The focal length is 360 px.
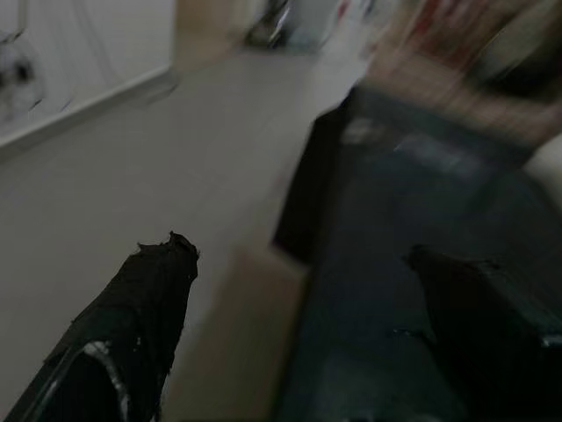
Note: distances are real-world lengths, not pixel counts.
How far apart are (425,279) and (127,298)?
3.01 inches

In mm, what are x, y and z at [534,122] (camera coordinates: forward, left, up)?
(886, -631, 218)

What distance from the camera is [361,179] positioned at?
0.359 m

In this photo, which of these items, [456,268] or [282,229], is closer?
[456,268]

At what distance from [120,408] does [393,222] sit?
28.4cm

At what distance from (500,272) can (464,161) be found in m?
0.454

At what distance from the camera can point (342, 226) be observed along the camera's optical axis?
0.297 meters

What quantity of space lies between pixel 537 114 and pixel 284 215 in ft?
2.226

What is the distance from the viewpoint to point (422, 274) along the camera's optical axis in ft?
0.331

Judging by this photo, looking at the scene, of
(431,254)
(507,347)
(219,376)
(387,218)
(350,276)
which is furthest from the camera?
(219,376)

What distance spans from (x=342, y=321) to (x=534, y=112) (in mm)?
941

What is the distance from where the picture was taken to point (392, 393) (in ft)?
0.624

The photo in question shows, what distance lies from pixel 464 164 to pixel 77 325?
49.6 cm

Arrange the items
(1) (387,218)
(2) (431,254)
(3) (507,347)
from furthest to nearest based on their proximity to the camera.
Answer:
(1) (387,218), (2) (431,254), (3) (507,347)

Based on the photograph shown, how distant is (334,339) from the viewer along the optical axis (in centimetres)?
21.0

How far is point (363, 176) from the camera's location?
0.367 meters

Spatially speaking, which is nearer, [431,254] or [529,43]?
[431,254]

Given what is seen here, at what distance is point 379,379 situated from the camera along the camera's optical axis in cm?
19.5

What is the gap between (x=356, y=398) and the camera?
0.184m

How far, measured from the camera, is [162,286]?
7.6 centimetres

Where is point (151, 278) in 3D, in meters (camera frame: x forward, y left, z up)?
(0.074, 0.027, -0.014)

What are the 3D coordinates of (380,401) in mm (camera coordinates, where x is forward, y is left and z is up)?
(186, -52, -100)
